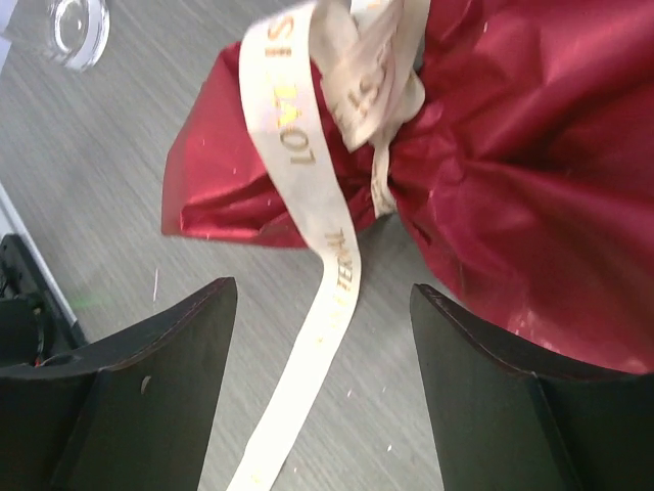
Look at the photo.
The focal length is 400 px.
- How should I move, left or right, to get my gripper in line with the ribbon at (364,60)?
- Right.
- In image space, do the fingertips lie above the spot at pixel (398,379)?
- Yes.
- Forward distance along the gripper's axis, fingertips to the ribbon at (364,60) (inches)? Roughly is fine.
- 2 in forward.
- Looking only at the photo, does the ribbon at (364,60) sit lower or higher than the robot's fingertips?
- In the photo, the ribbon at (364,60) appears higher than the robot's fingertips.
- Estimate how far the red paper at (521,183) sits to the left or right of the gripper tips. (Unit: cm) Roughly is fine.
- 6 cm to the right or so.
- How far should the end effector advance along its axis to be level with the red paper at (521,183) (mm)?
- Close to 8 mm.
